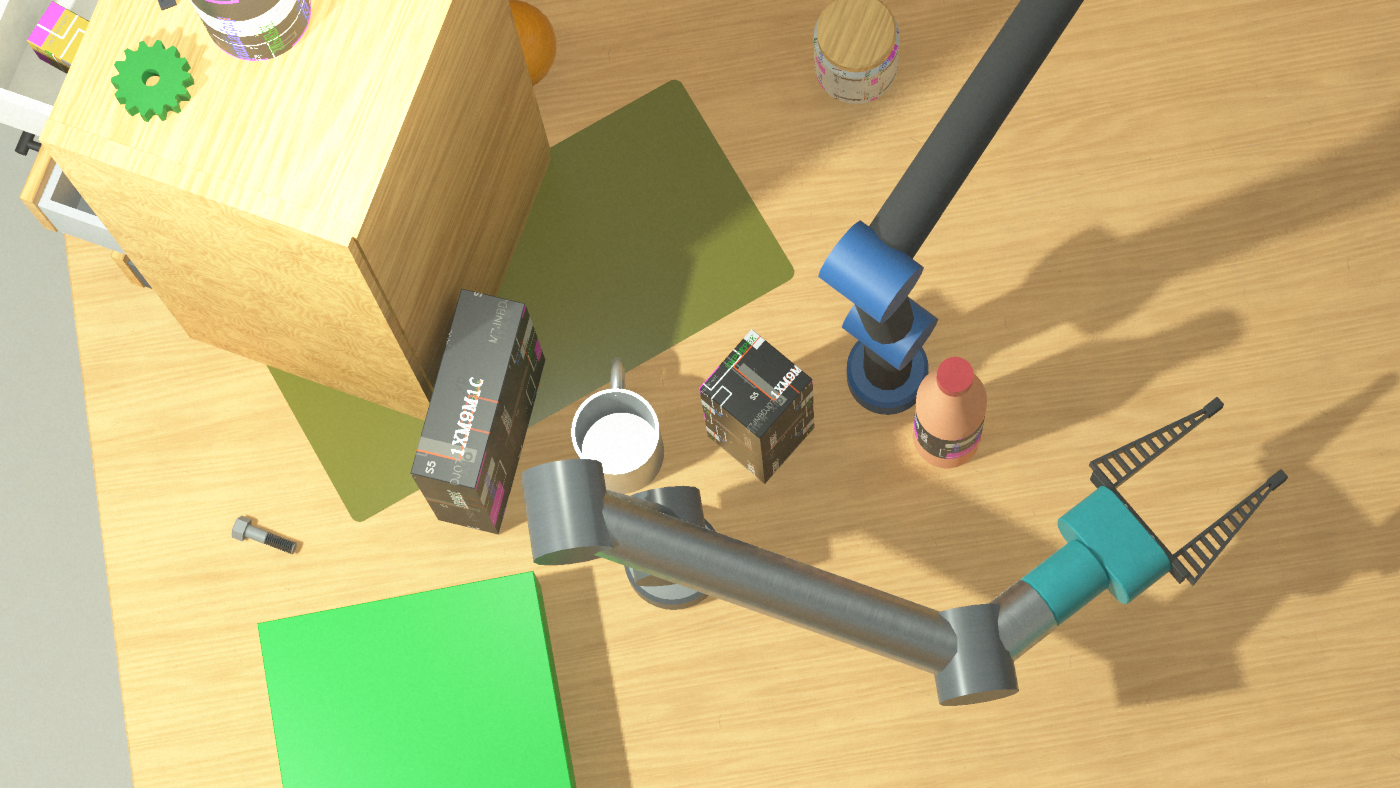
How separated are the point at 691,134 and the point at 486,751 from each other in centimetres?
60.1

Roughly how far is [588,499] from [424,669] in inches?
11.76

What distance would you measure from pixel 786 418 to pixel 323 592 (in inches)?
17.94

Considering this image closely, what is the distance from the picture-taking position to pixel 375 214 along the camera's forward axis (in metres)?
2.491

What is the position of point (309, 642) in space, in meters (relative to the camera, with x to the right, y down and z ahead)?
(-0.335, 0.213, 2.915)

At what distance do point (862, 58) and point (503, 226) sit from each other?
349mm

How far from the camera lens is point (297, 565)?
3.010 metres

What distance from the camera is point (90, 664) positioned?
12.660 ft

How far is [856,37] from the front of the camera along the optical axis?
2997 mm

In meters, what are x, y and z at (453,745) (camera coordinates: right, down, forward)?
(-0.210, 0.299, 2.890)

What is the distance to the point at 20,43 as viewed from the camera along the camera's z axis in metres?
2.606

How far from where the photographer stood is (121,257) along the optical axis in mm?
2964

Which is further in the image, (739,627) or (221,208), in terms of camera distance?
(739,627)

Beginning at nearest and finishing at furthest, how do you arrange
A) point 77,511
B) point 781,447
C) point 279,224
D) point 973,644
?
point 279,224 < point 973,644 < point 781,447 < point 77,511

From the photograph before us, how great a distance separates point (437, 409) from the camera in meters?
2.829

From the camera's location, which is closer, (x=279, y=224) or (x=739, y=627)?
(x=279, y=224)

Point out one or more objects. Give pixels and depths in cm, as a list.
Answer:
- jar [856, 50]: 299.5 cm
- gear [147, 68]: 247.8 cm

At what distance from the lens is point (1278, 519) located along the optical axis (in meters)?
2.984
